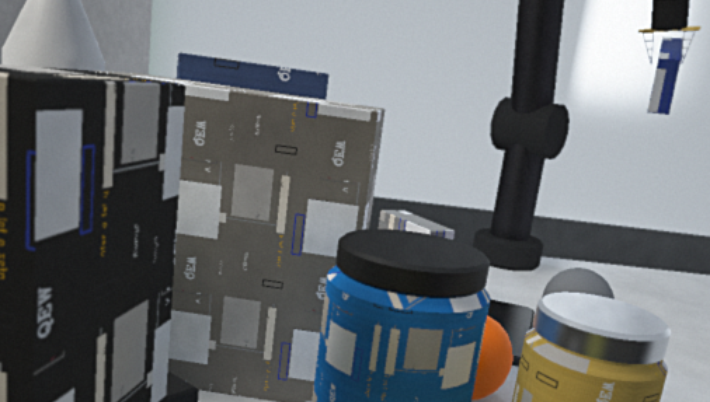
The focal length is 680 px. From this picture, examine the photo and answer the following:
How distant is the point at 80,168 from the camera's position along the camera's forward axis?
0.673ft

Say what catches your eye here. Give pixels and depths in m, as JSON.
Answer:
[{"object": "box", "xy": [34, 317], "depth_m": 0.192}]

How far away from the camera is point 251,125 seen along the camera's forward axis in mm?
392

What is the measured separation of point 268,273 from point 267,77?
422 millimetres

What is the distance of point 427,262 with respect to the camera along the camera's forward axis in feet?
1.033

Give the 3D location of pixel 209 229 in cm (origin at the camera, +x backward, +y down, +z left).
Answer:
(-40.4, 1.7, 8.5)

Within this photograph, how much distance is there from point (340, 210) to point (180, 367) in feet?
0.468

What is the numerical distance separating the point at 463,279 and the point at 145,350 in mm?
143

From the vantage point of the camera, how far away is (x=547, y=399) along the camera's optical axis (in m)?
0.301

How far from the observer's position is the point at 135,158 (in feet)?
0.778

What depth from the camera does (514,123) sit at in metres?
0.813

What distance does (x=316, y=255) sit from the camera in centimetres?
40.0

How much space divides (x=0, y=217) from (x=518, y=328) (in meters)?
0.479

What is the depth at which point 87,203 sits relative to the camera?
8.32 inches

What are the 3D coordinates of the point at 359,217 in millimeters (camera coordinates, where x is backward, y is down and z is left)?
(-393, 10, -3)
